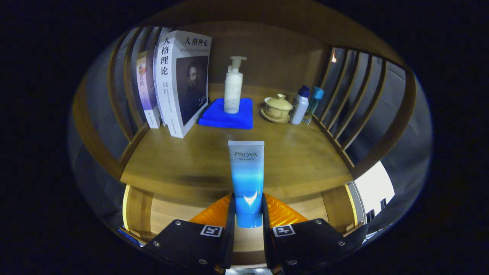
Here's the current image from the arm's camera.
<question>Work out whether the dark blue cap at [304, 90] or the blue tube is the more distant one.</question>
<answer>The dark blue cap.</answer>
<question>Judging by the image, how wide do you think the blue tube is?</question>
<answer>32 mm.</answer>
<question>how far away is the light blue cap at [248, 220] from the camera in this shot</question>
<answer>113 mm.</answer>
